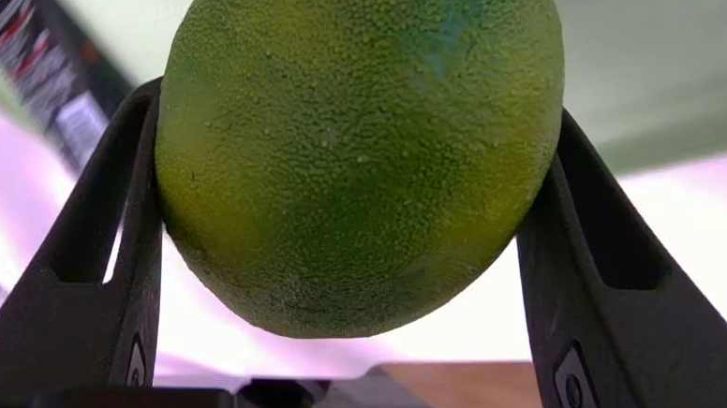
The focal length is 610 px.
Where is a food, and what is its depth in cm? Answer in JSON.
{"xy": [363, 87], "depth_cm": 7.8}
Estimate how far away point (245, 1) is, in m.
0.088
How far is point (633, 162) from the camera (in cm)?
20.6
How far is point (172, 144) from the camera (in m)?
0.094
